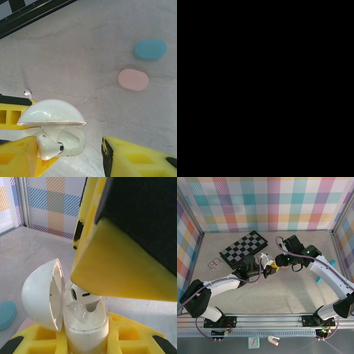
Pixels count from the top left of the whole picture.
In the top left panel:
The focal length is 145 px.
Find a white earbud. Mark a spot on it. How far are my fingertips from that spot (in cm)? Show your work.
Where the fingertips would meet: at (69, 143), depth ≈ 9.3 cm
White earbud: at (47, 146), depth ≈ 10.0 cm
Forward = object depth - fingertip depth = 10.0 - 9.3 = 0.7 cm
Right of the fingertips ≈ -1.5 cm
Down from the fingertips ≈ 0.5 cm
Straight-line distance = √(forward² + right² + down²) = √(0.7² + (-1.5)² + 0.5²) = 1.7 cm
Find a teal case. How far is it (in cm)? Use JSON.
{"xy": [150, 49], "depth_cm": 29.3}
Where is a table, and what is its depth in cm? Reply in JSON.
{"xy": [91, 55], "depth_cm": 34.4}
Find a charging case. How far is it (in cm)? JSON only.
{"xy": [61, 142], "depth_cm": 10.2}
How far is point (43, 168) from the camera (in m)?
0.11
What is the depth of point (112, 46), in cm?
33.5
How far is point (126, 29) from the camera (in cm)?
33.2
